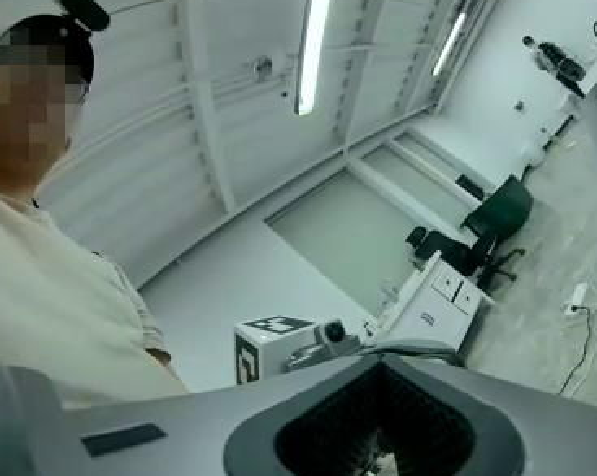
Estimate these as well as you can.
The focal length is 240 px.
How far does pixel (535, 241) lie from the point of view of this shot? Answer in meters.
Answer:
1.72 m
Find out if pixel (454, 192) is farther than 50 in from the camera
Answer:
Yep
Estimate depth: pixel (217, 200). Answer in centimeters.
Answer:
276 cm
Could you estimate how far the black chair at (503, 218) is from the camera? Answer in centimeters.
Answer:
239 cm
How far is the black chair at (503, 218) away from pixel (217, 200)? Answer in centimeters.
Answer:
346 cm
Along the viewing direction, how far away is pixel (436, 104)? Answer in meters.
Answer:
4.26 m
